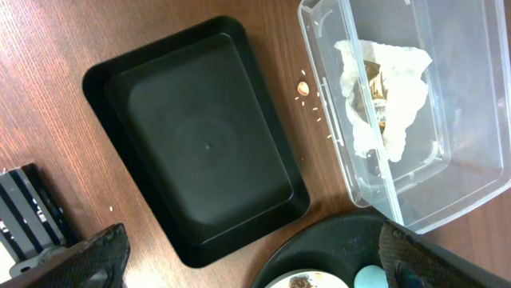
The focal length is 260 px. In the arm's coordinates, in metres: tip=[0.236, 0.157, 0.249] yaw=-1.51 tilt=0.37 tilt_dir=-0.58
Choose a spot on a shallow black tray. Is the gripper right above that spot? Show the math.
Shallow black tray: at (178, 95)
Spot straight below the gripper: (212, 138)
Gap right in the image ≈ -0.041 m
Gap up in the image ≈ 0.056 m
Image right, in the arm's axes = (cos(yaw), sin(yaw)) = (cos(-1.51), sin(-1.51)) = (0.061, -0.998)
Image up, in the arm's axes = (-sin(yaw), cos(yaw)) = (0.998, 0.061)
Move = gap right × image right + gap up × image up = -0.041 × (0.061, -0.998) + 0.056 × (0.998, 0.061) = (0.053, 0.044) m
Goal = tip + move = (0.236, 0.157) + (0.053, 0.044) = (0.289, 0.201) m
Length of the move = √(0.053² + 0.044²) = 0.069 m
Lined up (within 0.02 m)? 0.069 ≥ 0.02, so no
